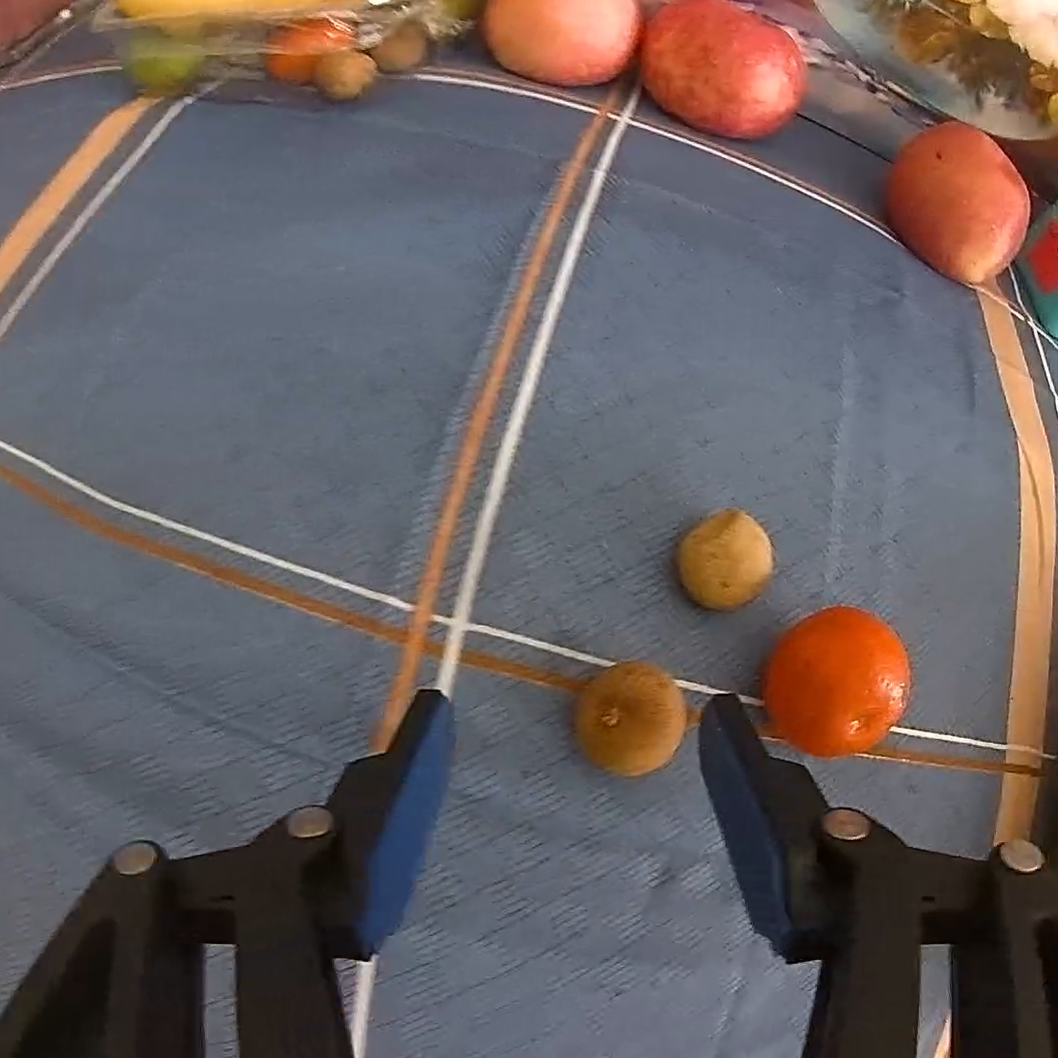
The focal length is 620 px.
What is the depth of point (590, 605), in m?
0.155
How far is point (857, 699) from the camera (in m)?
0.130
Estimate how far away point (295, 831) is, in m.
0.072
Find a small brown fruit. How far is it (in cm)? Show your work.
Location: (628, 717)
Edges: (580, 751), (680, 689)
Size in pixels = √((680 - 580)² + (751 - 689)²) = 118 px
Actual size ≈ 2.6 cm
Depth = focal length × actual size / size in pixels = 620 × 2.6 / 118 = 13.7 cm
